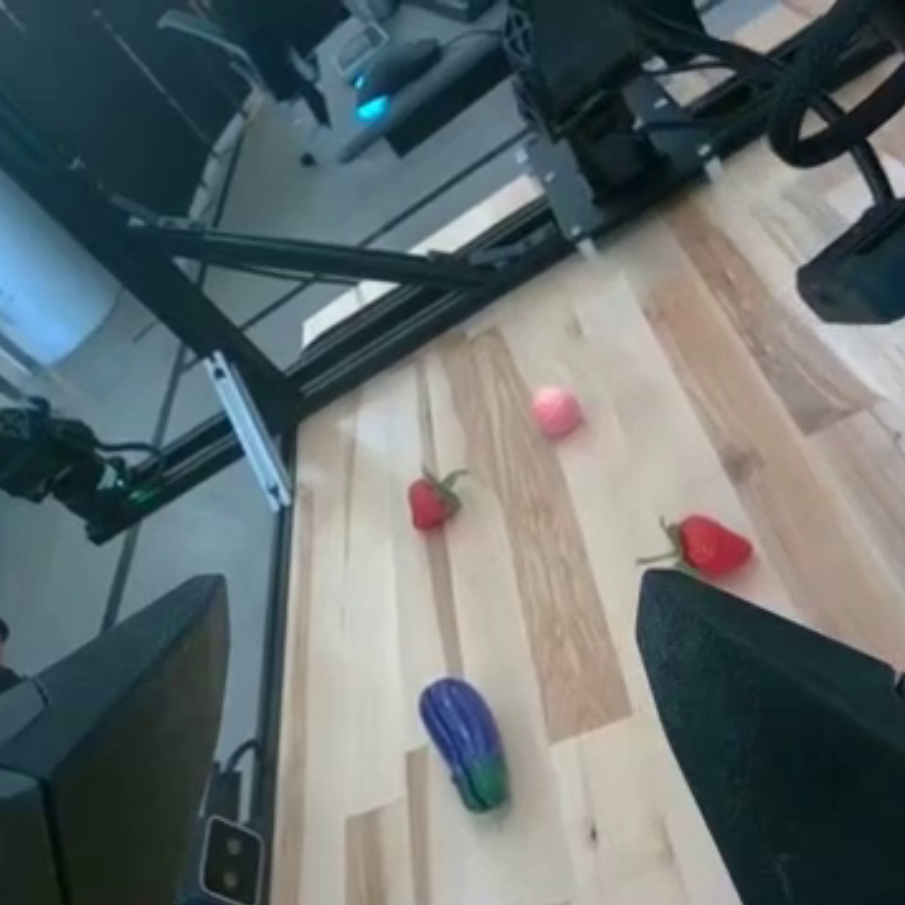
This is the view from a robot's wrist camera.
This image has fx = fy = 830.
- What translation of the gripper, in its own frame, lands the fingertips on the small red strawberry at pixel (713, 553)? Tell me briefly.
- It's 163 mm right, 128 mm down and 264 mm forward.
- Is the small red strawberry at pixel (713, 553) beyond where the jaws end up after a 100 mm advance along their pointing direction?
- yes
